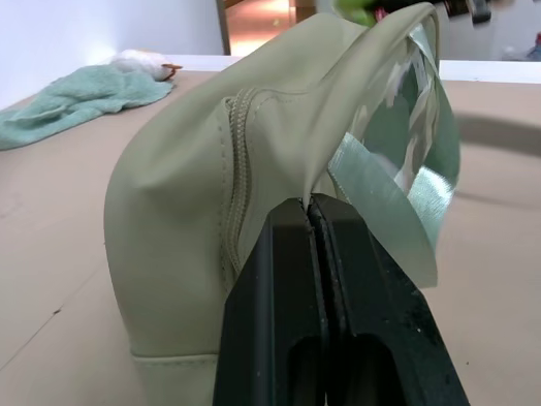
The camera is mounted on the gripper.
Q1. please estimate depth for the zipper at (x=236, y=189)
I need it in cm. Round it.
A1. about 12 centimetres

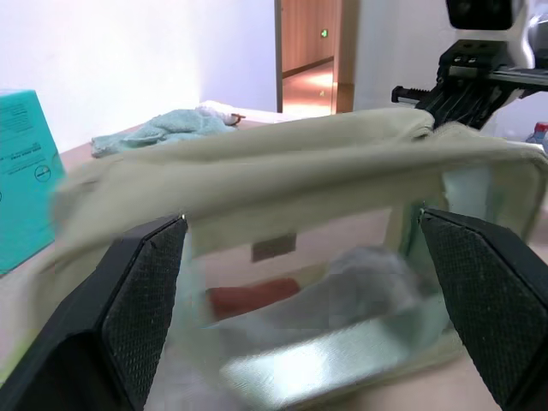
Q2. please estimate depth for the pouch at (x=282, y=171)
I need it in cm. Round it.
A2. about 14 centimetres

